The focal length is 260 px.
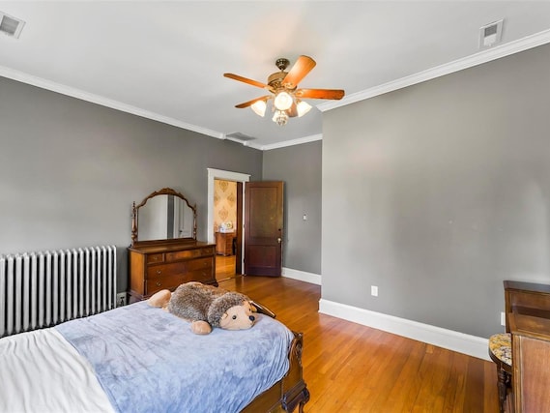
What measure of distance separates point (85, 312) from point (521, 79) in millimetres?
5156

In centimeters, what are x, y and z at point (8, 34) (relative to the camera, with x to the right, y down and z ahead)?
(-224, -144, 210)

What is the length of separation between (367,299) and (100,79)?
405 centimetres

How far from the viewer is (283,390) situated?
63.5 inches

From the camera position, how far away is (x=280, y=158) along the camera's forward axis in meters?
5.59

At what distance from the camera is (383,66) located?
260 cm

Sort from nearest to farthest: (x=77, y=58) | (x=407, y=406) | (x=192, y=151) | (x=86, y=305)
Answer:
(x=407, y=406) < (x=77, y=58) < (x=86, y=305) < (x=192, y=151)

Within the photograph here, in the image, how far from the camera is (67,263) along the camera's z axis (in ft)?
9.53

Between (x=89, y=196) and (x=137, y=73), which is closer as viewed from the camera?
(x=137, y=73)

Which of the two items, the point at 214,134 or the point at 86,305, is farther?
the point at 214,134

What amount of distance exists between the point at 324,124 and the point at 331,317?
2.61 m

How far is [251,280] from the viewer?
5040 mm

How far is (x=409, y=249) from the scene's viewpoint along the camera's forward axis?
2.87 meters

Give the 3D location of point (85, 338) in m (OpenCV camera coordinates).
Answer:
(-1.11, 0.77, 1.48)

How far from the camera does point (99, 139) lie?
3.33 metres

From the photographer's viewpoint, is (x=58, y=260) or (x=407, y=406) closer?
(x=407, y=406)

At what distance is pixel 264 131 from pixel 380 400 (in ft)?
13.4

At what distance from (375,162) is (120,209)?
347 cm

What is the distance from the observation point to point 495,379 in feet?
7.14

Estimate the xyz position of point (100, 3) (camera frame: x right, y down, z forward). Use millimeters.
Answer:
(-1241, -1440, 1787)

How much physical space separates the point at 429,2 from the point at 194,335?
107 inches

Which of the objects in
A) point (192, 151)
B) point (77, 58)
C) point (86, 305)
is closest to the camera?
point (77, 58)

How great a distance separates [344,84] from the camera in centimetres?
296
